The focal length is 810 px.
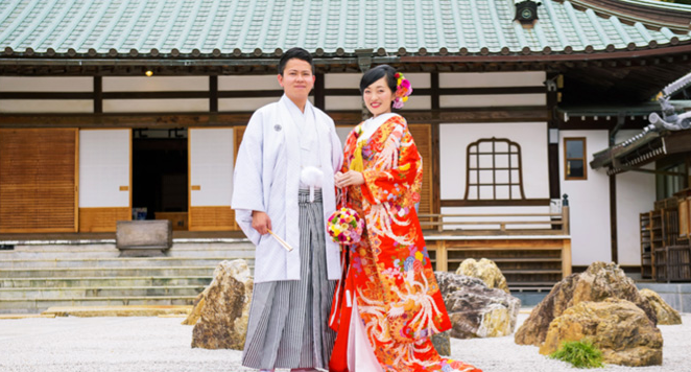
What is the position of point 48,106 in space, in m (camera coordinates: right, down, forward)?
(-4.72, -1.27, 12.94)

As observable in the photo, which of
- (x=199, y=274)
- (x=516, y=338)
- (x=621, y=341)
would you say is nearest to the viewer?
(x=621, y=341)

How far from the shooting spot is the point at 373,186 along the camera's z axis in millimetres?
4093

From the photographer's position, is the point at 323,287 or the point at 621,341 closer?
the point at 323,287

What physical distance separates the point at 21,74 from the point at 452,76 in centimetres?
676

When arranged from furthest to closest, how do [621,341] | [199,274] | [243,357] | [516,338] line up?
1. [199,274]
2. [516,338]
3. [621,341]
4. [243,357]

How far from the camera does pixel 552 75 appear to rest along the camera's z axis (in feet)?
41.5

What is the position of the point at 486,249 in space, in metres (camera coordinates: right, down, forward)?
(2.09, 0.93, 12.04)

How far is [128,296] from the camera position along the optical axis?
11.1m

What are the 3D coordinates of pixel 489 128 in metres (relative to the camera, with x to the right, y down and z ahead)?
(2.24, -0.91, 12.72)

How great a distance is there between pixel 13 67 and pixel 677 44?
9455 millimetres

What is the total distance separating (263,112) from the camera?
428 cm

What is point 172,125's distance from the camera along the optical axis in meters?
12.9

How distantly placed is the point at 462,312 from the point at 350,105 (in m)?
6.26

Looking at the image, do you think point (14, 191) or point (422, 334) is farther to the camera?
point (14, 191)

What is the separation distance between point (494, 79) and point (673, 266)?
3.86 m

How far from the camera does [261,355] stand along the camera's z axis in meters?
4.03

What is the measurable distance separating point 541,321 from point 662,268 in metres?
6.23

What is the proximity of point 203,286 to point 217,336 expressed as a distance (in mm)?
5006

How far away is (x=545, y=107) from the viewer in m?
12.6

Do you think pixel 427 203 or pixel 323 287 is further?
pixel 427 203

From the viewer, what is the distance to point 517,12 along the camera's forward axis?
41.4ft

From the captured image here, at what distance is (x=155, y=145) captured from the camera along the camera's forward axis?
1771 cm
